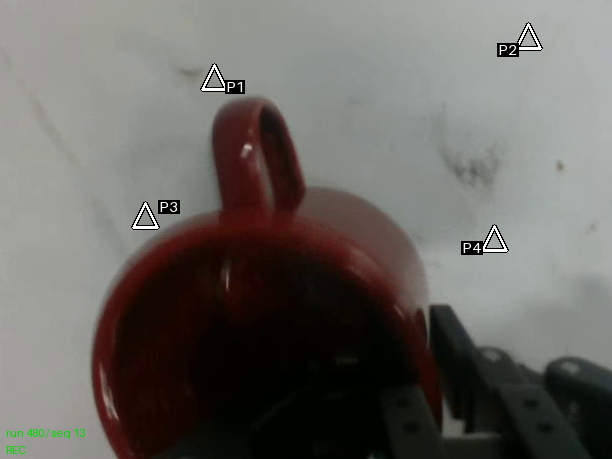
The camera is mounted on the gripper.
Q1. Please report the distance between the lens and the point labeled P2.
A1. 21.4 centimeters

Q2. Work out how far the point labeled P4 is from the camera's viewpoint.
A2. 23.2 centimeters

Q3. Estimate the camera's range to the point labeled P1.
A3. 24.2 centimeters

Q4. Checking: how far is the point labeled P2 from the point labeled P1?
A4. 11.8 centimeters

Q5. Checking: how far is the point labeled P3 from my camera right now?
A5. 26.3 centimeters

